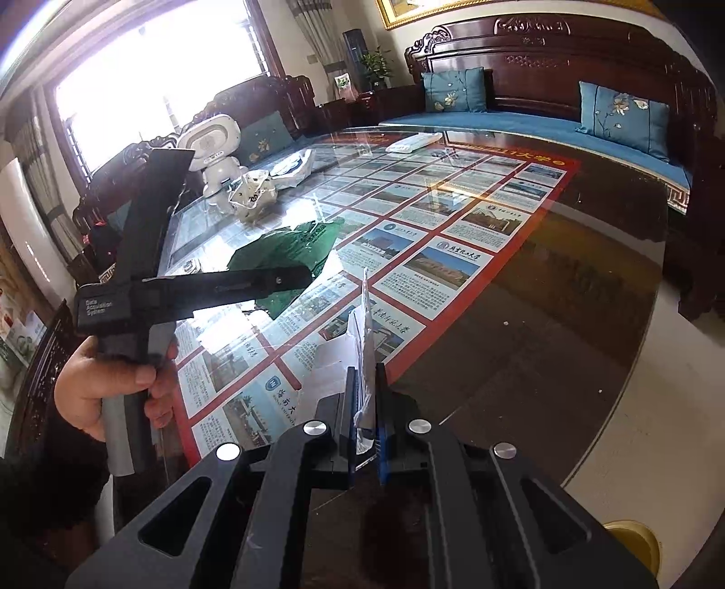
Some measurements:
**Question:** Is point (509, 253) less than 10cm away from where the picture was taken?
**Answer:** No

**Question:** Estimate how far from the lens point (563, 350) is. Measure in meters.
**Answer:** 0.153

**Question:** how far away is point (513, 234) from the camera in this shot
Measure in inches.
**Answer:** 10.0

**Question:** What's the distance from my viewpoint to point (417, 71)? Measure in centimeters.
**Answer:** 151.2

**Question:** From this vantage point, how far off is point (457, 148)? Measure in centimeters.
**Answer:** 51.1

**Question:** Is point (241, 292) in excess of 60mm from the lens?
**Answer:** Yes

